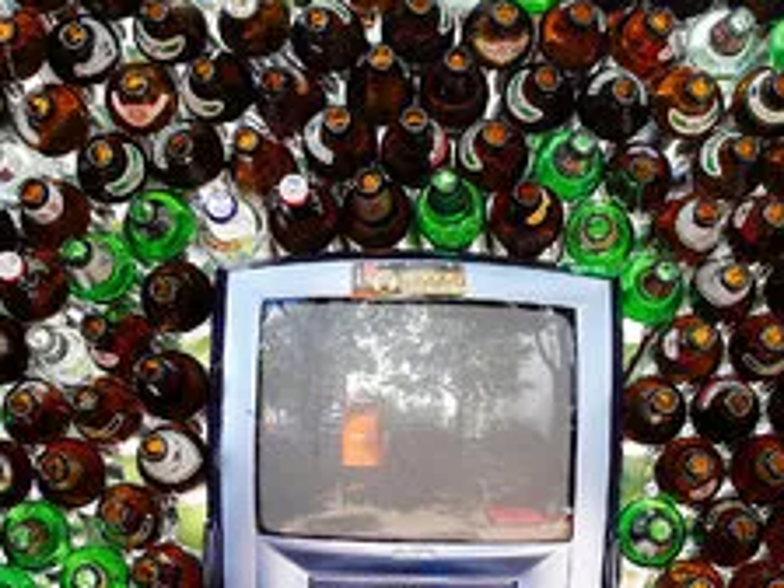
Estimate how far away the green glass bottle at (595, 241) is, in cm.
198.5
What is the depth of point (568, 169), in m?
1.965
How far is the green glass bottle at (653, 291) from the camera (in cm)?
199.0
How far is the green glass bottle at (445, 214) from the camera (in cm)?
199.0
